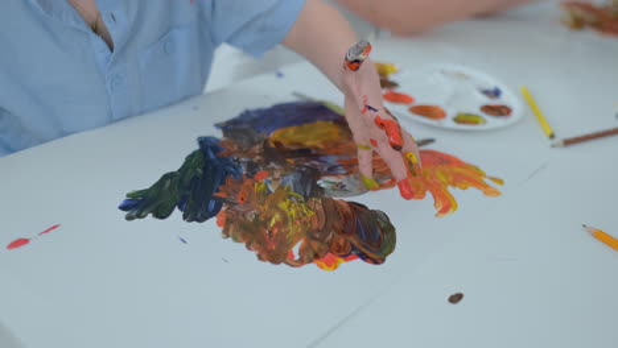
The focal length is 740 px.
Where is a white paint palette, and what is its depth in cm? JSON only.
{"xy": [454, 99], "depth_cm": 90.4}
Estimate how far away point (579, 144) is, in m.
0.819
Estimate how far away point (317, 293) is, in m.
0.590
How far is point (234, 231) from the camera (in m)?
0.636
